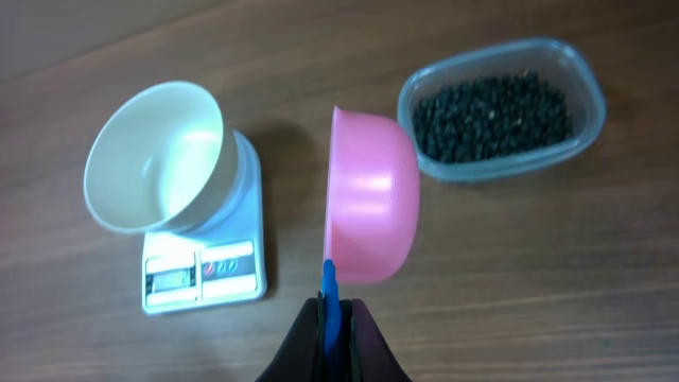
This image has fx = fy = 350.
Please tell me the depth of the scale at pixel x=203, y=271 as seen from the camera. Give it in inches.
Looks like 14.9 in.
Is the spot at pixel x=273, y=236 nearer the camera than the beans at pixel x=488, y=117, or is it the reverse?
The beans at pixel x=488, y=117.
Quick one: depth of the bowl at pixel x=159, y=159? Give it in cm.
Looks like 41.7 cm.
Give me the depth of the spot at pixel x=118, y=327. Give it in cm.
I'd say 40.7 cm.
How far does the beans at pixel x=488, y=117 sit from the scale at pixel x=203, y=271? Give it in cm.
Looks like 33.3 cm.
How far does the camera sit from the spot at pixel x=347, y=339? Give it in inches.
Maybe 3.1 in.
